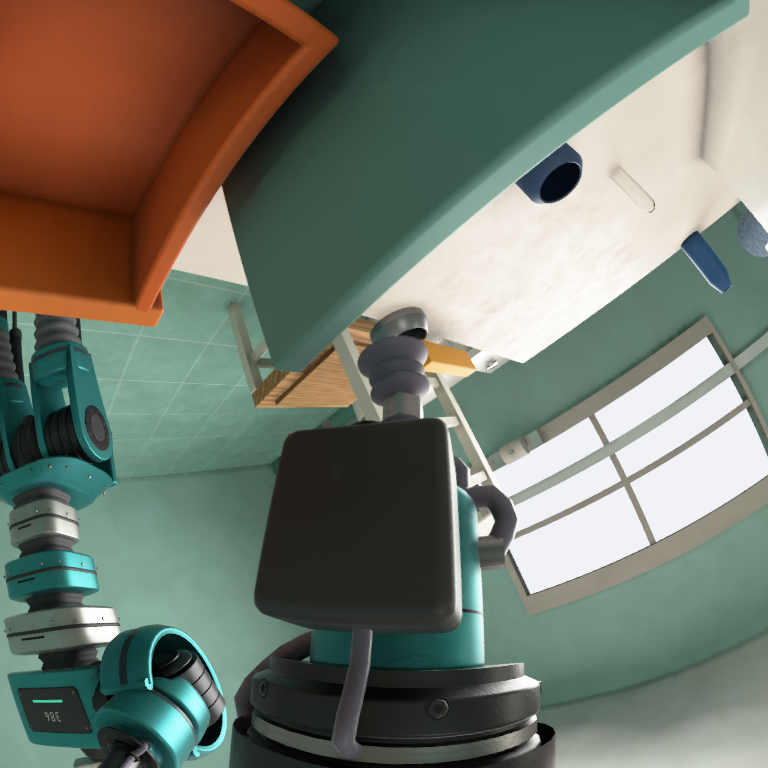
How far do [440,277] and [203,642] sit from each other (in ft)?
10.536

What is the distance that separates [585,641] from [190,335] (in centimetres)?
301.3

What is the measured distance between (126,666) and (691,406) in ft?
8.139

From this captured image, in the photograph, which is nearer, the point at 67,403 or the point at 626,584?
the point at 67,403

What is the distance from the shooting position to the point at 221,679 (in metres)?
2.171

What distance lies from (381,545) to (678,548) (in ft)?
8.286

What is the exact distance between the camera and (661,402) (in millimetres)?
1800

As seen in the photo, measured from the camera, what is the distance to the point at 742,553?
4.573 ft

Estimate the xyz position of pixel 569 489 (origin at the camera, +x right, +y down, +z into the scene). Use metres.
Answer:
(1.145, 0.651, 2.113)

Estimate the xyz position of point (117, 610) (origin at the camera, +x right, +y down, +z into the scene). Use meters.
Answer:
(-1.932, 1.642, 1.955)

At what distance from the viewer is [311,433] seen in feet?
0.230

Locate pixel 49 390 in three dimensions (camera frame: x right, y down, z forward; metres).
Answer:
(-0.585, 0.011, 0.489)

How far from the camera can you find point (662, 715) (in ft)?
3.929

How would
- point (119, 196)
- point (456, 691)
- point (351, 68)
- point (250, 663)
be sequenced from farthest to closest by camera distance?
1. point (250, 663)
2. point (119, 196)
3. point (351, 68)
4. point (456, 691)

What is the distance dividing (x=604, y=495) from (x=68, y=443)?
2.439 meters

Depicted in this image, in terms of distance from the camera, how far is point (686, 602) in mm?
1568

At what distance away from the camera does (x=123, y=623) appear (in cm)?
192.9

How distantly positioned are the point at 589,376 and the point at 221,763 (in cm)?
383.2

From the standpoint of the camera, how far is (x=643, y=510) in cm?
181.6

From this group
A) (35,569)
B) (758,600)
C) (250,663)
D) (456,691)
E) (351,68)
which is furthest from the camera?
(250,663)

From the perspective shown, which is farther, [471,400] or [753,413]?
[471,400]

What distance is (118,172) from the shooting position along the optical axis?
0.120m

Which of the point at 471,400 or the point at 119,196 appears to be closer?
the point at 119,196
